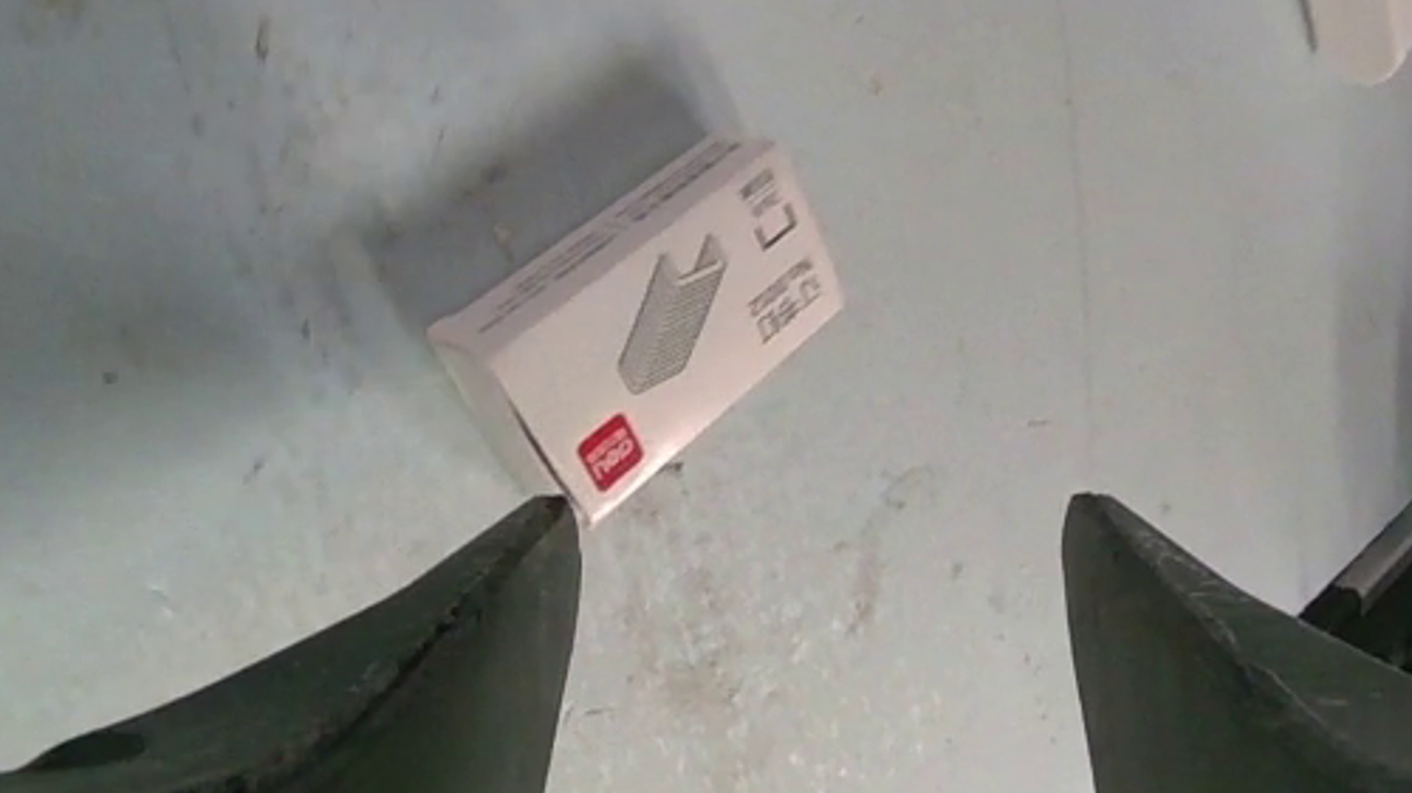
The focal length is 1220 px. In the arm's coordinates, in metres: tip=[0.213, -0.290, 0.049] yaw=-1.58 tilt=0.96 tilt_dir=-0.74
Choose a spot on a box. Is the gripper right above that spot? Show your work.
Box: at (642, 323)
Spot straight below the gripper: (669, 466)
Offset right in the image: about -0.003 m
Offset up in the image: about 0.021 m
Image right, in the arm's axes = (cos(yaw), sin(yaw)) = (cos(-1.58), sin(-1.58)) = (-0.009, -1.000)
Image up, in the arm's axes = (-sin(yaw), cos(yaw)) = (1.000, -0.009)
Move = offset right * image right + offset up * image up = -0.003 * (-0.009, -1.000) + 0.021 * (1.000, -0.009) = (0.021, 0.003) m
New position = tip + move = (0.213, -0.290) + (0.021, 0.003) = (0.234, -0.287) m
Distance to move = sqrt(0.021^2 + 0.003^2) = 0.021 m
Lined up (within 0.02 m)? 0.021 >= 0.02, so no
